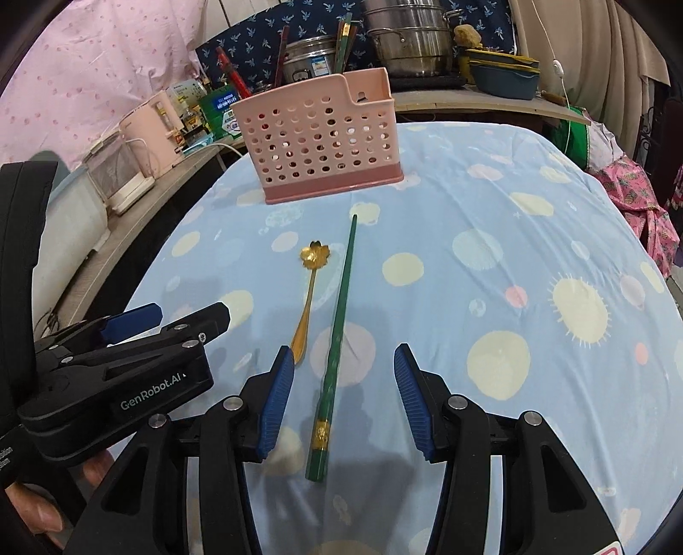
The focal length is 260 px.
**The spot at (234, 139) is how far from the camera? No need to be exact.**
Approx. 0.66 metres

**Give the depth of the spot at (386, 411) relative to the camera. No need to be exact.**
Approx. 0.14 metres

**Which sits closer to the camera, the spot at (354, 402) or the spot at (121, 251), in this frame?**
The spot at (354, 402)

**does the camera sit more than 1 metre from the spot at (212, 197)**
No

**Give me the depth of the spot at (129, 243). No need to be exact.**
Approx. 0.35 metres

**What is the Euclidean distance between the spot at (234, 139) and the spot at (386, 411)? No need to be exact.**
Approx. 0.82 metres

**how far away is the spot at (417, 431) from the camera in this shot
No need to be exact.**
Approx. 0.08 metres

**Roughly how far is the spot at (129, 243) from the spot at (212, 197) in the actual scene? No need to be exact.**
Approx. 0.18 metres

